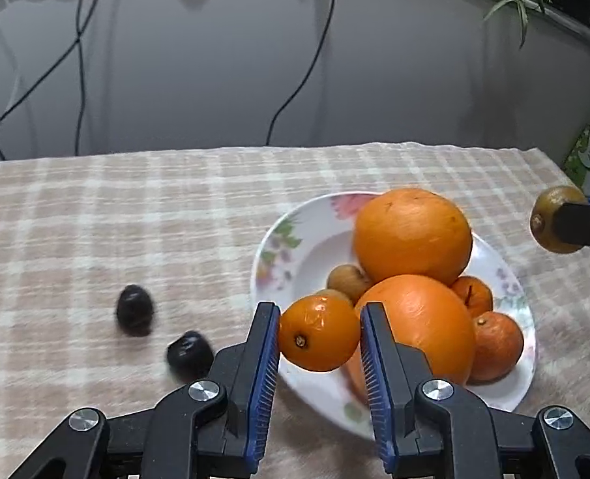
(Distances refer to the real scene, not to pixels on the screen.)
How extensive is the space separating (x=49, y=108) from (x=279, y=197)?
328 millimetres

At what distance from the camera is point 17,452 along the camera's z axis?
0.141 metres

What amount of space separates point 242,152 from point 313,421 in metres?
0.238

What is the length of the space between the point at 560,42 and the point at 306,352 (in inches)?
28.66

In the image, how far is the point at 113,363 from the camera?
7.56 inches

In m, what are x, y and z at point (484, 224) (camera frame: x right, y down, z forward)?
(0.174, -0.012, 0.342)

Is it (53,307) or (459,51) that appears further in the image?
(459,51)

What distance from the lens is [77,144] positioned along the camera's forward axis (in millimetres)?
455

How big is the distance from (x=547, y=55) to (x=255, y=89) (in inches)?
20.29

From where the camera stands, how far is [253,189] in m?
0.312

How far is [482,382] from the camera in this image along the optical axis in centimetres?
19.7

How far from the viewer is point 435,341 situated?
15.8 centimetres

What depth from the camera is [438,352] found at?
15.6 centimetres

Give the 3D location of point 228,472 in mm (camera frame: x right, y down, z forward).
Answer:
(-14, 48, 71)

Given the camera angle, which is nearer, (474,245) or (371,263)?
(371,263)

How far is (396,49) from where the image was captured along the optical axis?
48.3cm

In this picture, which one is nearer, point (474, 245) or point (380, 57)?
point (474, 245)

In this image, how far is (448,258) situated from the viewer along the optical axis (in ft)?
0.684

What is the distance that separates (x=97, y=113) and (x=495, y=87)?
23.85 inches

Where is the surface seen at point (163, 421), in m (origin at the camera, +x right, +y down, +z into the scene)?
(-0.027, 0.037, 0.072)

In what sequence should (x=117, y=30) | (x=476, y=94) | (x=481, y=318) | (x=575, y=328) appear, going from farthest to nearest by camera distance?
(x=476, y=94) → (x=117, y=30) → (x=575, y=328) → (x=481, y=318)

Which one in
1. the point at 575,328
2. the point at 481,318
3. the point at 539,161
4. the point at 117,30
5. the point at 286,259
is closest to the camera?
the point at 481,318

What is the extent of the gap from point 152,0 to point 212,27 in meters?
0.078
